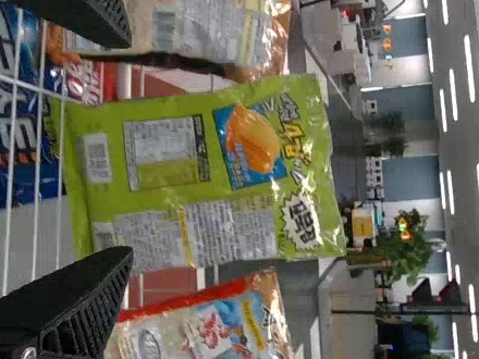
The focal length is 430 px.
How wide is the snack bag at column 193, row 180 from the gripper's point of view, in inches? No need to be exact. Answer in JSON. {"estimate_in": 6}
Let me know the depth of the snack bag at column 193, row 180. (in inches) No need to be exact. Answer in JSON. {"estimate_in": 14}
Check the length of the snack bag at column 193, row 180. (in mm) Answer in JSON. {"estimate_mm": 222}
